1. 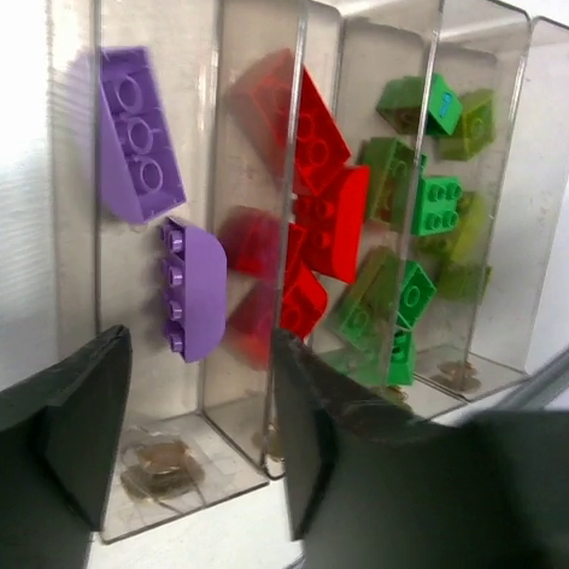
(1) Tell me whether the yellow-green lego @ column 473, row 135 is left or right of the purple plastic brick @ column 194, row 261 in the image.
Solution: right
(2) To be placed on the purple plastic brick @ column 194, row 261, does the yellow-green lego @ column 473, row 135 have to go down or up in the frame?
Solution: down
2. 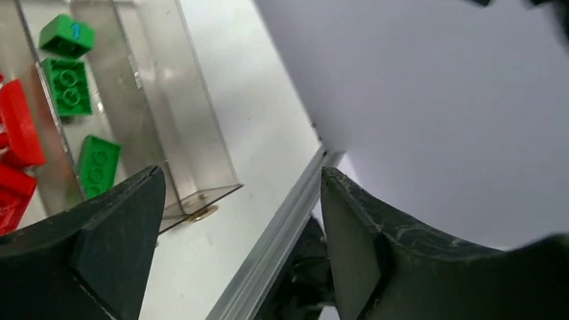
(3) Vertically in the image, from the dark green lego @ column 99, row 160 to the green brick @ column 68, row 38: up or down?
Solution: up
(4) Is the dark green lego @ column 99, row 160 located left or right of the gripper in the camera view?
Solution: left
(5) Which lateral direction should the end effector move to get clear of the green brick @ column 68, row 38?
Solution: right
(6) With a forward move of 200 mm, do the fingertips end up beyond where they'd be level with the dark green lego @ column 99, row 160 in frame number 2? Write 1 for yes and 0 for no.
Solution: 1
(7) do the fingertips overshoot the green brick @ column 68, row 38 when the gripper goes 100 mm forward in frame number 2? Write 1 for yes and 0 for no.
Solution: 0
